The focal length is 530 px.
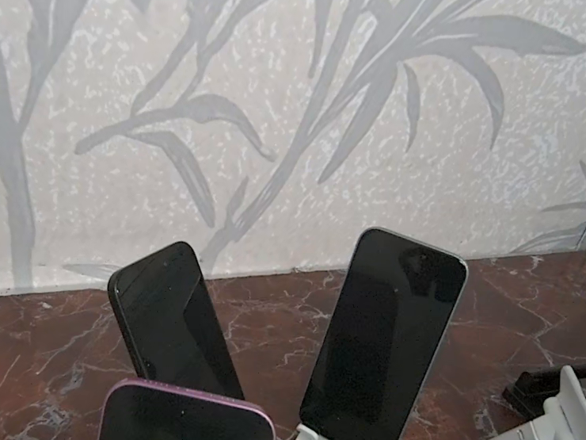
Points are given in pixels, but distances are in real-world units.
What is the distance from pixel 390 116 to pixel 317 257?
0.17 meters

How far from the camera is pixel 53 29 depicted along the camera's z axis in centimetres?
45.0

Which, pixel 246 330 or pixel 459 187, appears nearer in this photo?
pixel 246 330

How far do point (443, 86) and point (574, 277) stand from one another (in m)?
0.30

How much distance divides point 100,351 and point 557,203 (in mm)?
678

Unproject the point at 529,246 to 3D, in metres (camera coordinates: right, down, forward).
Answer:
(0.335, 0.043, 0.859)

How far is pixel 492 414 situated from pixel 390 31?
14.54 inches

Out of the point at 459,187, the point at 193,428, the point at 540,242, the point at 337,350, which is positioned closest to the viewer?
the point at 193,428

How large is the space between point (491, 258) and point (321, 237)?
0.805ft

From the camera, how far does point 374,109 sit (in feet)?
2.10

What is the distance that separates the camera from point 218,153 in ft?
1.88

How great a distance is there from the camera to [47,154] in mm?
486

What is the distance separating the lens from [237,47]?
536 mm

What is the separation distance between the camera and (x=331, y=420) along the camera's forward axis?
0.38 metres

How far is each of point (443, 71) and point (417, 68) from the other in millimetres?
35

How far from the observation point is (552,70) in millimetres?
734

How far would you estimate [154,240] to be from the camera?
1.887ft

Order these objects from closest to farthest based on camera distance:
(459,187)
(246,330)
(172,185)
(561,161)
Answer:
(246,330) → (172,185) → (459,187) → (561,161)

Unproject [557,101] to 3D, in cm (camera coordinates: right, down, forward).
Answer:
(32.0, -13.2, 76.0)

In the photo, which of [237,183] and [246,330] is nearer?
[246,330]

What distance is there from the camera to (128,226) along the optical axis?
0.55m

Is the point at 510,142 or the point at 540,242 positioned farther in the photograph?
the point at 540,242

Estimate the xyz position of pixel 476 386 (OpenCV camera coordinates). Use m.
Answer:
(0.165, 0.148, 0.522)
